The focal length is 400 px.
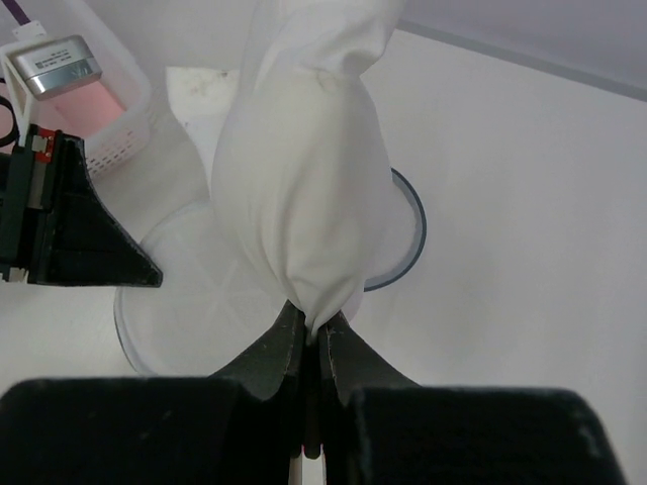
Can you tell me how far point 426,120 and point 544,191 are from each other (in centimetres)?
17.9

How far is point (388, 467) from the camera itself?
3.0 centimetres

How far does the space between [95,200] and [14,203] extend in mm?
48

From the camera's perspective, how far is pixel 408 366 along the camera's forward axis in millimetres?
451

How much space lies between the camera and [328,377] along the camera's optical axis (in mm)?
75

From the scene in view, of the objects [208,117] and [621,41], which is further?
[621,41]

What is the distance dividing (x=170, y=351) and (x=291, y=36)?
0.873 feet

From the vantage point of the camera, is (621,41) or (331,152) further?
(621,41)

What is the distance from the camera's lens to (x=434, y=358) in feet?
1.486

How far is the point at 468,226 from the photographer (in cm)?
49.5

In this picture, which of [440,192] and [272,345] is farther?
[440,192]

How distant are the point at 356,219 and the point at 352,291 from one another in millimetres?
21

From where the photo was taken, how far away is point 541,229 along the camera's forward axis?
494 millimetres

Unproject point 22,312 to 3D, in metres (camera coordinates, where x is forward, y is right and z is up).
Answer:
(0.469, -0.360, -0.080)

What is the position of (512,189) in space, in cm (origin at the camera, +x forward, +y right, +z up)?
(50.8, 24.3, 7.3)

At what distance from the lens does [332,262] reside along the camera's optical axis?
0.363 feet

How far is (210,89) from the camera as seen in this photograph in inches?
6.98
